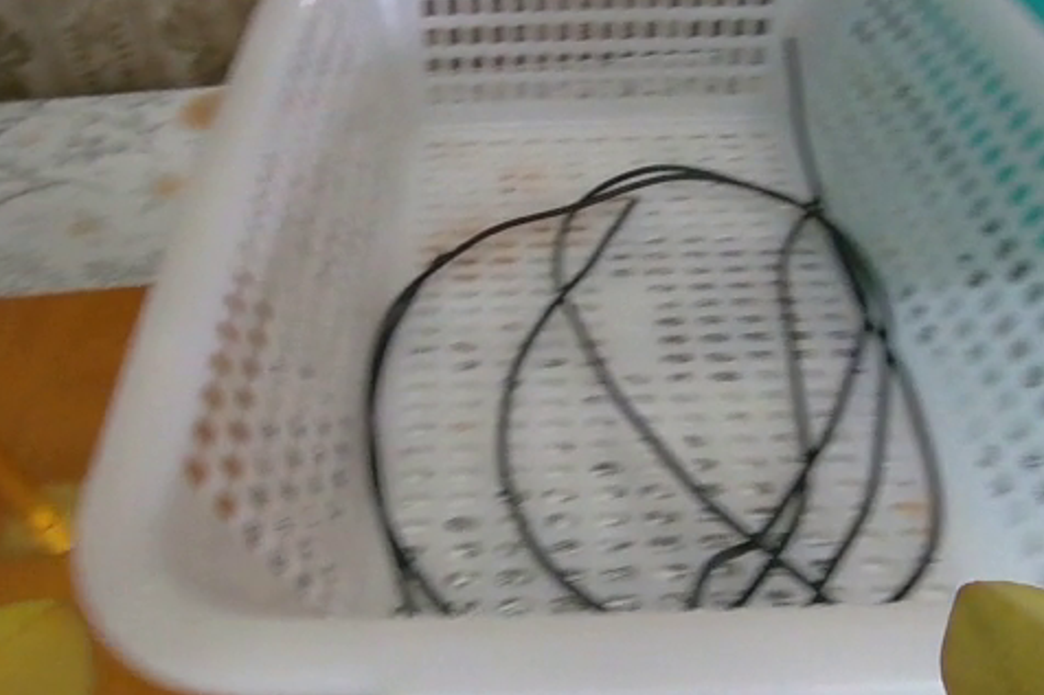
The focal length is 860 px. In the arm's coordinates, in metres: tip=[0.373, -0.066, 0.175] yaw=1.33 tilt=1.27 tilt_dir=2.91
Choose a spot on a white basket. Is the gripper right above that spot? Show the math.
White basket: pixel (229, 454)
Going straight down, the gripper lands: below the picture
Gap right in the picture: about -0.069 m
Gap up in the picture: about 0.082 m
Picture right, in the arm's axes = (cos(yaw), sin(yaw)) = (cos(1.33), sin(1.33)) = (0.238, 0.971)
Picture up, in the arm's axes = (-sin(yaw), cos(yaw)) = (-0.971, 0.238)
Move = gap right * picture right + gap up * picture up = -0.069 * (0.238, 0.971) + 0.082 * (-0.971, 0.238) = (-0.096, -0.047) m
Target = tip + move = (0.373, -0.066) + (-0.096, -0.047) = (0.277, -0.113) m
Length of the move = sqrt((-0.096)^2 + (-0.047)^2) = 0.107 m
Lined up (within 0.02 m)? 0.107 >= 0.02, so no
